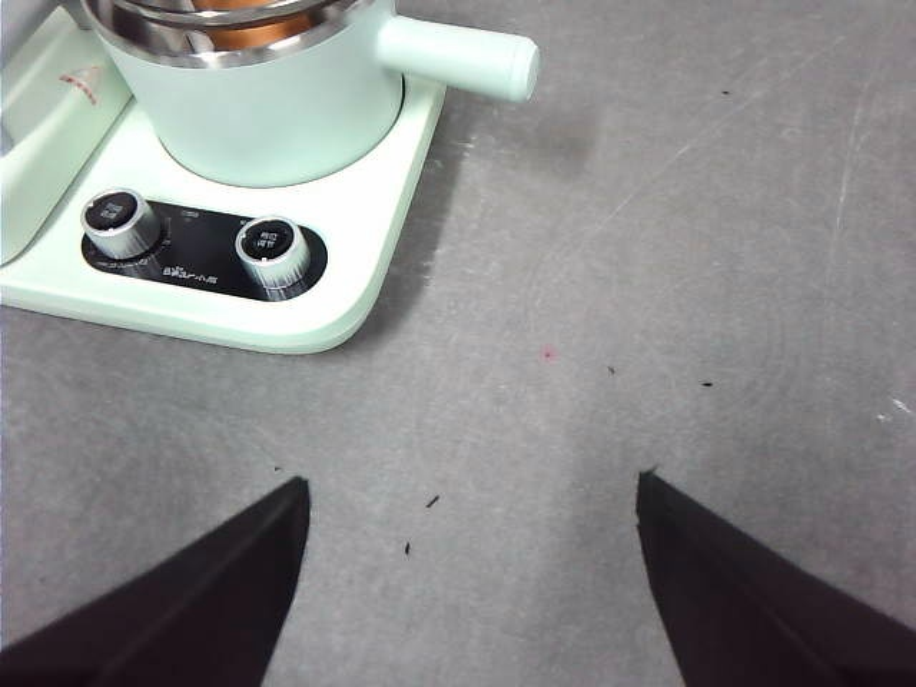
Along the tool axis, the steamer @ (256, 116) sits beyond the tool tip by 24 centimeters.
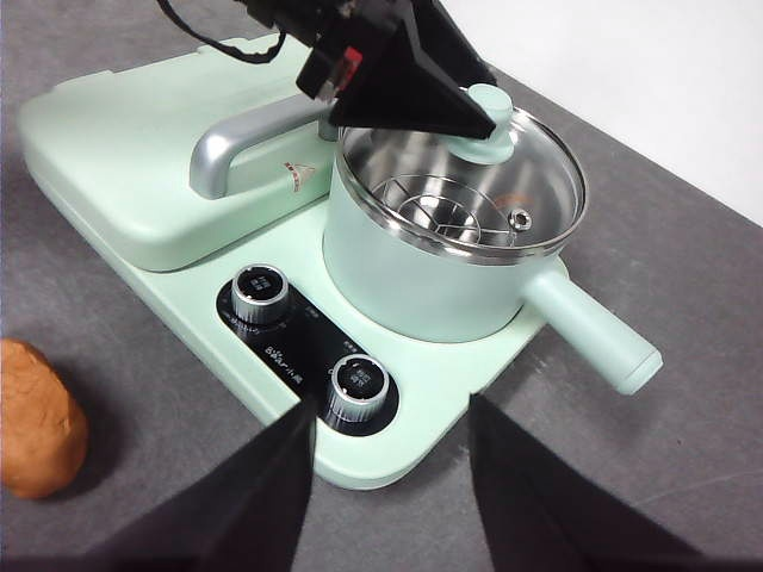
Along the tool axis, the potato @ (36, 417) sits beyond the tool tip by 13 centimeters.
